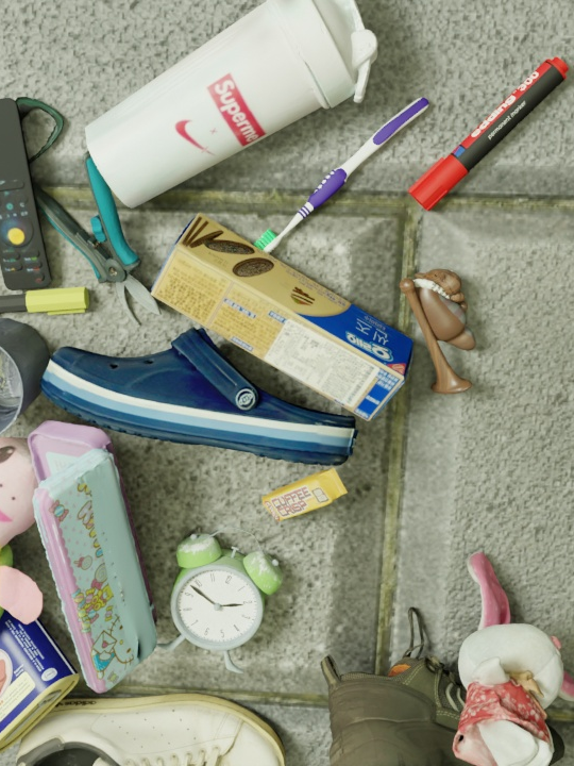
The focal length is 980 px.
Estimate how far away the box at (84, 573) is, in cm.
77.8
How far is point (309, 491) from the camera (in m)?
0.794
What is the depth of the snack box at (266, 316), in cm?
77.4
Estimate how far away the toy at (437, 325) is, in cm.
77.8
